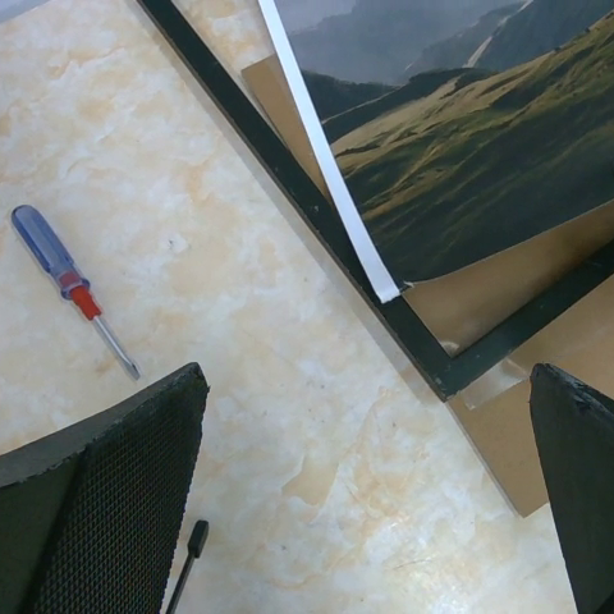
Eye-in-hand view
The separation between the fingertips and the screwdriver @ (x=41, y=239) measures 35.3 cm.
